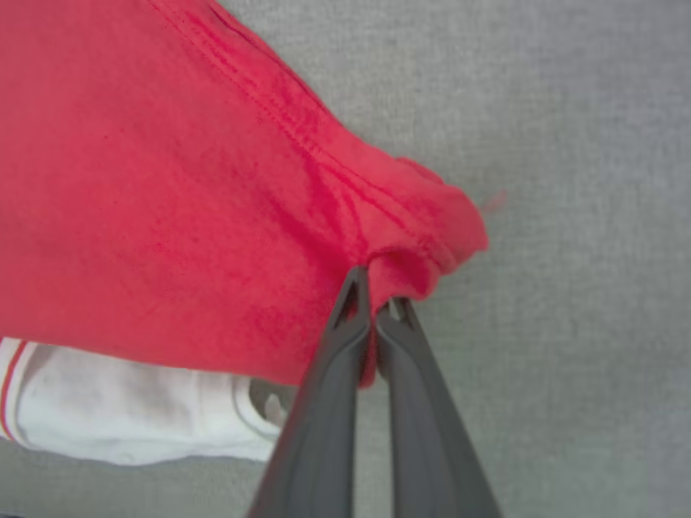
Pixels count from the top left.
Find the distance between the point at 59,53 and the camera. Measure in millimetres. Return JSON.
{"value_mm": 128}
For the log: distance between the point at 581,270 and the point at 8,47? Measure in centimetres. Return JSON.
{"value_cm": 23.0}
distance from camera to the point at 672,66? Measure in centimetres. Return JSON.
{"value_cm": 12.1}
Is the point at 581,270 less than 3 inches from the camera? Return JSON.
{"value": false}
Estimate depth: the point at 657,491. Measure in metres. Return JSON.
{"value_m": 0.124}
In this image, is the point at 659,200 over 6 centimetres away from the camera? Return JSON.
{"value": true}
